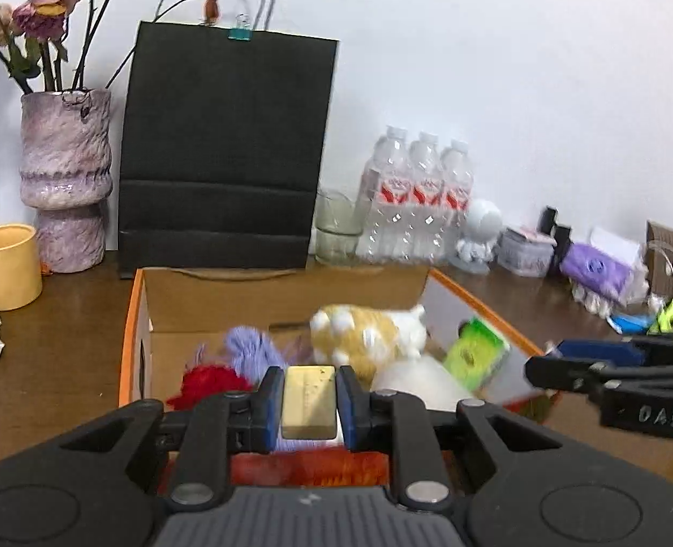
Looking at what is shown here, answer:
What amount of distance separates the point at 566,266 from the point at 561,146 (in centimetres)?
28.7

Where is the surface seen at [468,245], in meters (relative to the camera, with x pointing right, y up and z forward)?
(0.249, 0.053, 0.730)

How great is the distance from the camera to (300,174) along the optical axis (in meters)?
0.501

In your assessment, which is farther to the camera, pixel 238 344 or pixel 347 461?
pixel 238 344

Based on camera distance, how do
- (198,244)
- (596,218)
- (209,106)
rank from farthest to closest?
1. (596,218)
2. (198,244)
3. (209,106)

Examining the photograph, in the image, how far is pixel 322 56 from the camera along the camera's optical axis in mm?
447

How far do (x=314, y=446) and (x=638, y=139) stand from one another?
1.177m

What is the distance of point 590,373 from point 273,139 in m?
0.428

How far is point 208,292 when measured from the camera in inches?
15.04

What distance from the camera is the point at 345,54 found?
564 mm

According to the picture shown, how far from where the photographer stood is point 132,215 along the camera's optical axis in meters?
0.450

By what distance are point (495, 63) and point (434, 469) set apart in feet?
2.535

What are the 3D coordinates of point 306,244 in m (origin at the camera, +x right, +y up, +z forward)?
(-0.040, 0.040, 0.543)

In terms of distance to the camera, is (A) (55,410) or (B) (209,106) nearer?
(A) (55,410)

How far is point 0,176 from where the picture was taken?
17.79 inches

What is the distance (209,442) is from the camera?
73 millimetres

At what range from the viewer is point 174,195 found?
0.462 metres

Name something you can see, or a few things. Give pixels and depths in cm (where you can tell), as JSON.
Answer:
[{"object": "gold bar-shaped block", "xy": [311, 399], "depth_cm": 12.7}, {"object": "glass", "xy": [338, 229]}, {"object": "white figurine", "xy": [480, 235], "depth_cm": 70.5}, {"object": "yellow mug", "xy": [1, 267], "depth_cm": 32.6}, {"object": "yellow-and-white plush toy", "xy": [367, 334], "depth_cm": 31.0}, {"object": "green carton", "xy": [475, 353], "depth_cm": 36.5}]
